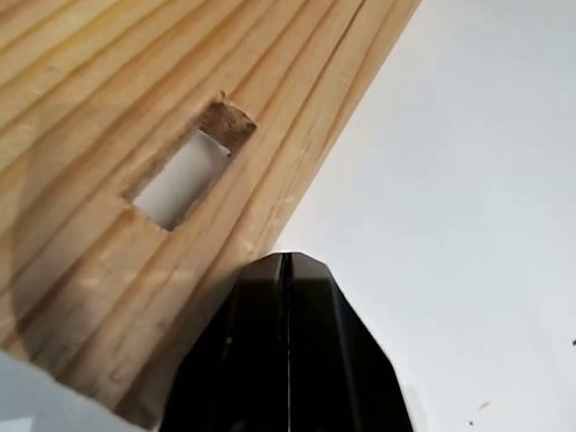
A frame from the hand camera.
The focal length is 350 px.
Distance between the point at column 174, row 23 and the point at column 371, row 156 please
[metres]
About 0.075 m.

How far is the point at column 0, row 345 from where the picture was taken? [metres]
Close to 0.066 m.

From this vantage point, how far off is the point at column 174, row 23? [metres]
0.110 m from the camera.

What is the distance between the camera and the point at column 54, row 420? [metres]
The depth is 0.080 m.

